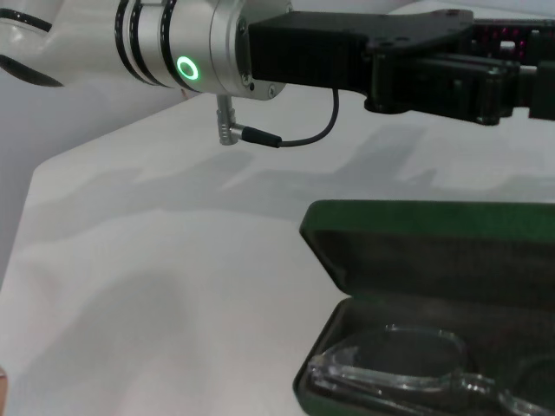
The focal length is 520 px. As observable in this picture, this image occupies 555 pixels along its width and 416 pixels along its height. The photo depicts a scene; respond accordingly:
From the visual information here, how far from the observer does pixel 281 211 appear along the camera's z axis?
1.502ft

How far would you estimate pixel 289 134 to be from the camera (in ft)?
1.99

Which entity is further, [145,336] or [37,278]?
[37,278]

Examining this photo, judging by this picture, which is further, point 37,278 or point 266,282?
point 37,278

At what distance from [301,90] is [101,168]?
28.8 cm

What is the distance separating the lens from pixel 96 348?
1.207ft

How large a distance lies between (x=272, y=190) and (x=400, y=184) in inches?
4.89

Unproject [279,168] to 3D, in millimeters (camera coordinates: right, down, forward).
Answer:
(-4, -42, 537)

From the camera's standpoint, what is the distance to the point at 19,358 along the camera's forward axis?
384mm

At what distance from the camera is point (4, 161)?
0.68 metres

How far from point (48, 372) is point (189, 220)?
183 mm

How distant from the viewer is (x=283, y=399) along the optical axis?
0.944 feet

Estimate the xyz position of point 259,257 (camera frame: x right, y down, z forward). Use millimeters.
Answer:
(-18, 38, 405)

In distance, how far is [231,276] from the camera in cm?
39.4

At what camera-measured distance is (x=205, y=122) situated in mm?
731

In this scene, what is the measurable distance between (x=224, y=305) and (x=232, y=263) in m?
0.05

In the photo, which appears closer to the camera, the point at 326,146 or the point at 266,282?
the point at 266,282
